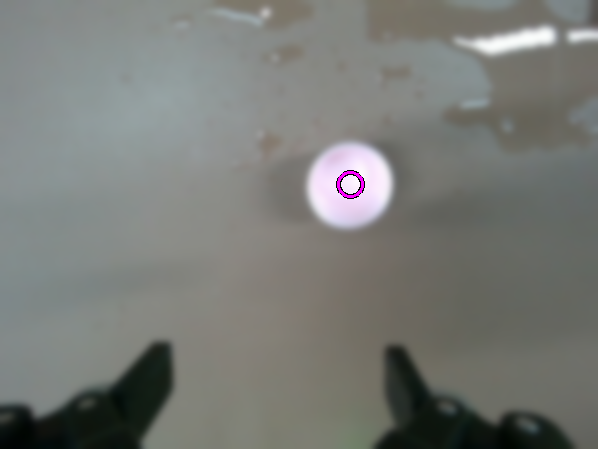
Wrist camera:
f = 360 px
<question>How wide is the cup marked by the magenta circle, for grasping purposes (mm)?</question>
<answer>Looks like 78 millimeters.</answer>
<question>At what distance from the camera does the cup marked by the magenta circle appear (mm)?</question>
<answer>376 millimeters or so.</answer>
